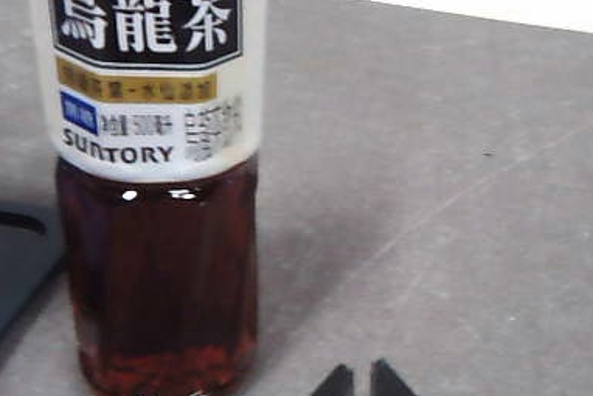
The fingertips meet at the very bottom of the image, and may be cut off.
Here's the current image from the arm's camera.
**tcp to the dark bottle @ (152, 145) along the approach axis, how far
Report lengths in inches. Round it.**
Roughly 3 in.

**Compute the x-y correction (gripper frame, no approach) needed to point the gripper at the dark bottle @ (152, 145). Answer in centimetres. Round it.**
Left: 6 cm; up: 2 cm.

